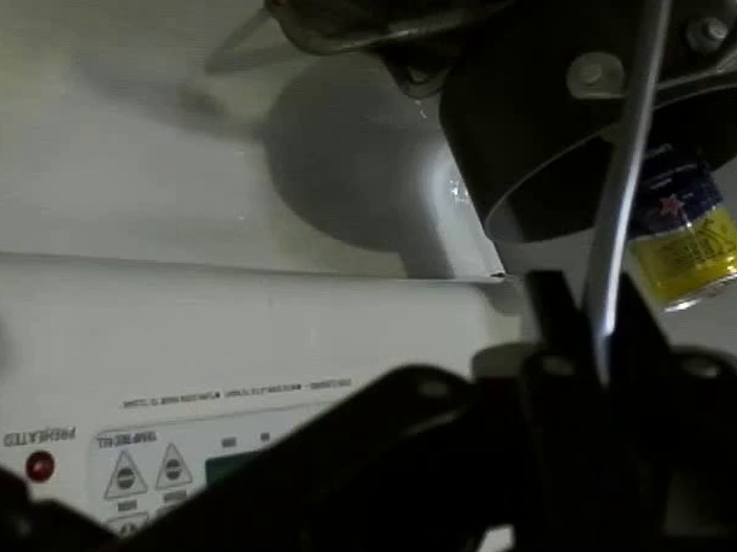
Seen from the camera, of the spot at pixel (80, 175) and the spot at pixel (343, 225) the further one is the spot at pixel (343, 225).
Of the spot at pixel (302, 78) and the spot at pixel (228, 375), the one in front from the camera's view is the spot at pixel (228, 375).
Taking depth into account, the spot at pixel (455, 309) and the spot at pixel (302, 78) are 15.3 cm apart.
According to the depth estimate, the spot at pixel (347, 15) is 43.4 cm from the camera.
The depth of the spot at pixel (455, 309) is 49.5 cm.
